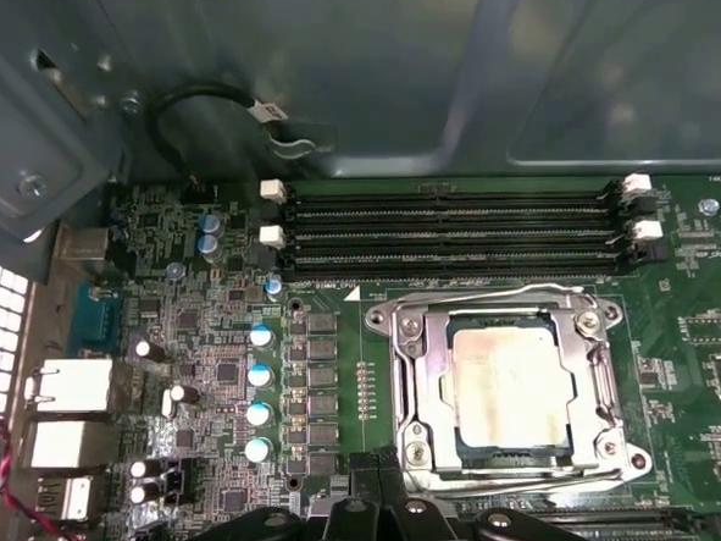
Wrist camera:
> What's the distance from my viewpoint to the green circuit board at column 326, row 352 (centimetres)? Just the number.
18.3
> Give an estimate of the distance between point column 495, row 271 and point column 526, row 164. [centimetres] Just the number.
5.0
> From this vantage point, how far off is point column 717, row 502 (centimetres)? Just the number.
17.4
